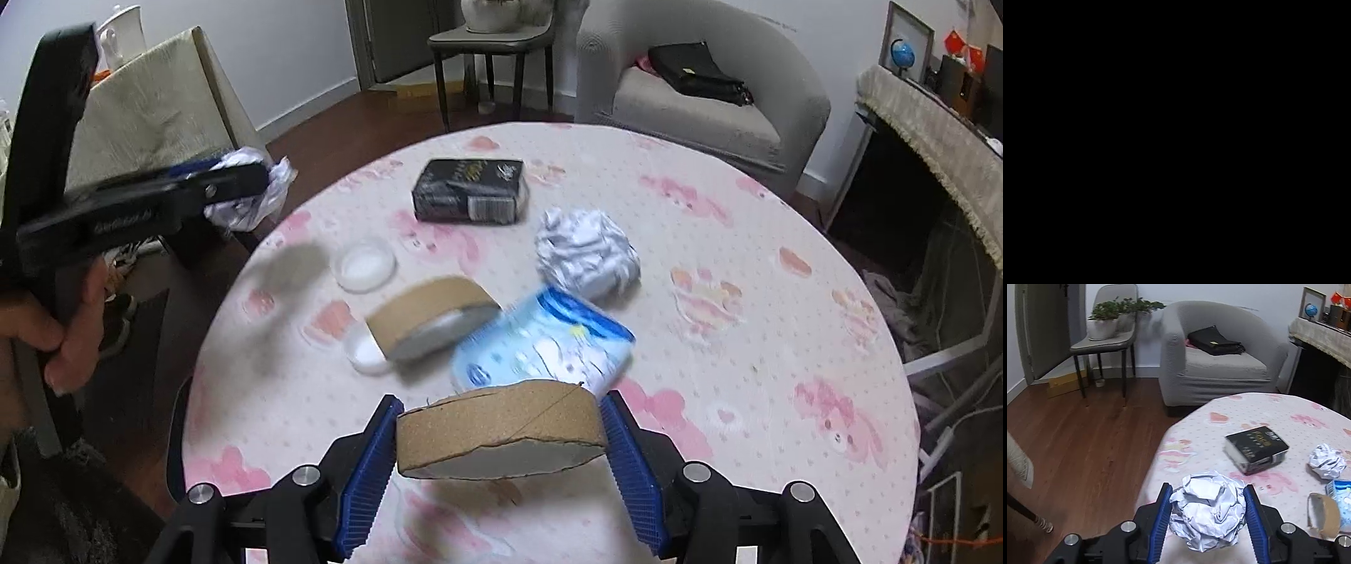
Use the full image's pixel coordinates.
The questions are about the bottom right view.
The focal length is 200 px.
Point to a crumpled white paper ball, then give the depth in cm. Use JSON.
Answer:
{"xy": [1209, 519], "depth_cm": 9.3}

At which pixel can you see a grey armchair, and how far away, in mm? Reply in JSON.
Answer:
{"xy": [1225, 366], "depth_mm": 999}

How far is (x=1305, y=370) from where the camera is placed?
4.269 feet

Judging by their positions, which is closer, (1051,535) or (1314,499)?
(1314,499)

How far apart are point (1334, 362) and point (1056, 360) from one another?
2.978m

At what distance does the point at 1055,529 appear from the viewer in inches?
24.08

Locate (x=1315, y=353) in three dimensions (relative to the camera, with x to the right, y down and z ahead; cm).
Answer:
(101.9, -57.2, 121.3)

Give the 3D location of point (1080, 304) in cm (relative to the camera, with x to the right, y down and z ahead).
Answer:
(-85.1, -98.9, 130.6)

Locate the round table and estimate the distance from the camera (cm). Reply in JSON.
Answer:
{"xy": [1275, 415], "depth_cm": 33.3}

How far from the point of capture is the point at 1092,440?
1040mm

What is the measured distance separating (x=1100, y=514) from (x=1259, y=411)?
693 mm

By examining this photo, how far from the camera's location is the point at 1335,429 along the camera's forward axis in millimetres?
307

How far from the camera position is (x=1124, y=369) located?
3.964ft

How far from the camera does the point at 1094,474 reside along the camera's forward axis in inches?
33.43

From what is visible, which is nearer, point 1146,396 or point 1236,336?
point 1236,336

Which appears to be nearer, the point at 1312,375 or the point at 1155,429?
the point at 1155,429

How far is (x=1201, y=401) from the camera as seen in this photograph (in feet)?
3.661

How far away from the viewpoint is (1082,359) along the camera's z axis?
166.4cm

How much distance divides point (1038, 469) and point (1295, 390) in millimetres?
1844

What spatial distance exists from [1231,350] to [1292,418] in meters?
0.937
